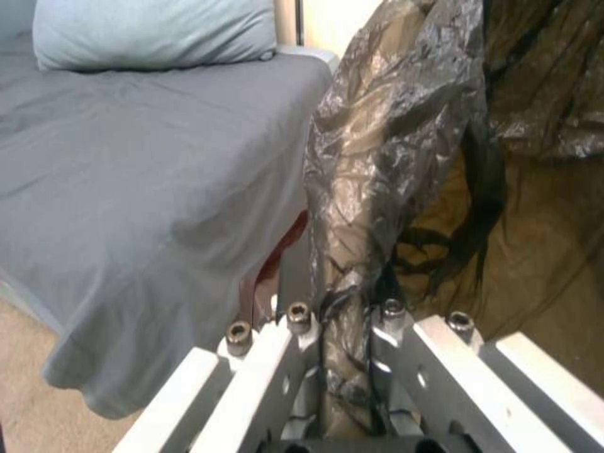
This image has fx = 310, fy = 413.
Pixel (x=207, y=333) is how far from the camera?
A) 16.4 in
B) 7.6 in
A

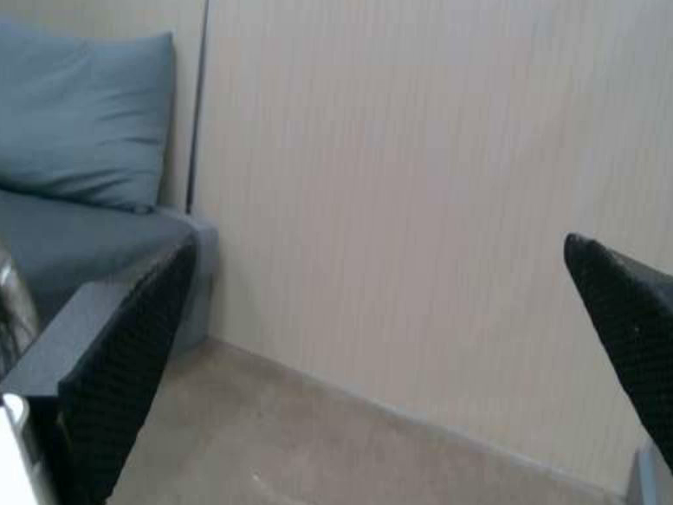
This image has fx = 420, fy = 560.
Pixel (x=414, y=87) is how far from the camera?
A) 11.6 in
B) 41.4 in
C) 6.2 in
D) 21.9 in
B

